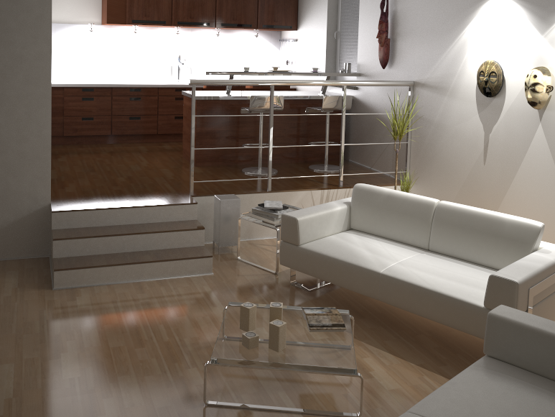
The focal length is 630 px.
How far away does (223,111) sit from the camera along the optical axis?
22.8ft

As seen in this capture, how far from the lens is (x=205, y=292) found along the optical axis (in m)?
4.80

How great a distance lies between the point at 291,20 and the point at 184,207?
4342 mm

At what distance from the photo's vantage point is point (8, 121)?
4975mm

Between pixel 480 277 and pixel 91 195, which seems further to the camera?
pixel 91 195

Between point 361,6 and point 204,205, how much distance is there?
3122 millimetres

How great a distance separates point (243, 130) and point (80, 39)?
300 centimetres

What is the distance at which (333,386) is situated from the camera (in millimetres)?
3655

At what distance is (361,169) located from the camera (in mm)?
7201

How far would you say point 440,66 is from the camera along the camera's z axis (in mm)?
5880

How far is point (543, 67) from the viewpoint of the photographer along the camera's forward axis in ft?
15.4

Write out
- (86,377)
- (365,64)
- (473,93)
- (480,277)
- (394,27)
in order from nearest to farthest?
(86,377) → (480,277) → (473,93) → (394,27) → (365,64)

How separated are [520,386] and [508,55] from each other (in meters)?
3.01

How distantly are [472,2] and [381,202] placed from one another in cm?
201

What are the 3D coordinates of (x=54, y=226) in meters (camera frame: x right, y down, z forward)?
(-1.79, 0.15, 5.09)

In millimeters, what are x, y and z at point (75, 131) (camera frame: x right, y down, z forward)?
(-2623, -976, 8035)

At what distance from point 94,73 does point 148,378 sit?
233 inches

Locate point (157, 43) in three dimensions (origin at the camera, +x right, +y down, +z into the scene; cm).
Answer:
(-172, -234, 873)

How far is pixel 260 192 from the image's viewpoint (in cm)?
596

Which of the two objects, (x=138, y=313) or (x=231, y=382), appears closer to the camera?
(x=231, y=382)

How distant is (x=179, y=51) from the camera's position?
29.1 feet

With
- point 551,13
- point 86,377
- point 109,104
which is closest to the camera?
point 86,377

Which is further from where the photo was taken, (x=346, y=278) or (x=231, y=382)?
(x=346, y=278)
